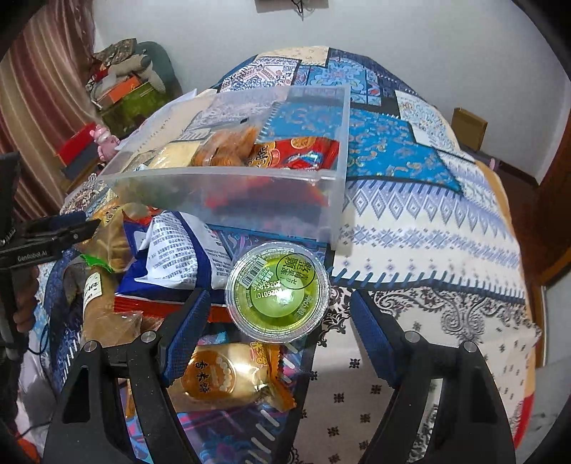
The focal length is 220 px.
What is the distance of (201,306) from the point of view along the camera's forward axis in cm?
9.4

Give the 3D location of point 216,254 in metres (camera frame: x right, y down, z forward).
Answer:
(-0.040, 0.011, 0.138)

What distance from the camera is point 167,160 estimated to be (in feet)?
0.706

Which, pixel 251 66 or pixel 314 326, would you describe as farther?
pixel 251 66

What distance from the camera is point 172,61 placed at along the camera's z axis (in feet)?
3.622

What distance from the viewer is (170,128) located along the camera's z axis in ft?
1.226

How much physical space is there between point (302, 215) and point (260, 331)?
0.082 m

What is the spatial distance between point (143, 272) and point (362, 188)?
19.3 centimetres

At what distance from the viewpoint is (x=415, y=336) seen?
6.6cm

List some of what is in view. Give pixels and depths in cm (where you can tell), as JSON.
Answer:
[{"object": "orange-wrapped cake", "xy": [228, 375], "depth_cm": 9.7}, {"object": "clear plastic bin", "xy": [228, 178]}, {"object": "green jelly cup", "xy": [278, 291], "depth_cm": 11.3}, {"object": "plush toy", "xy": [132, 64]}, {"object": "blue-white bag", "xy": [175, 253], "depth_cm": 11.5}, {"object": "red packet", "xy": [300, 154], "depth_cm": 17.8}]

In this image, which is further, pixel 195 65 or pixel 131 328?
pixel 195 65

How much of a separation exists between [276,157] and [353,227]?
0.091 metres

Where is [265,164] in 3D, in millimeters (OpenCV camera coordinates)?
(-12, -65, 190)

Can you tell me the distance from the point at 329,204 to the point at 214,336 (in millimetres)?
113

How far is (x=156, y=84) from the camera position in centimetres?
111.1

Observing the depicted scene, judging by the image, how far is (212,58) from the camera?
1.077m

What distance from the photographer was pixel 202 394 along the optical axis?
9.0 cm

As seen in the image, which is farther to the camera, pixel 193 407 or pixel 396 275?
pixel 396 275
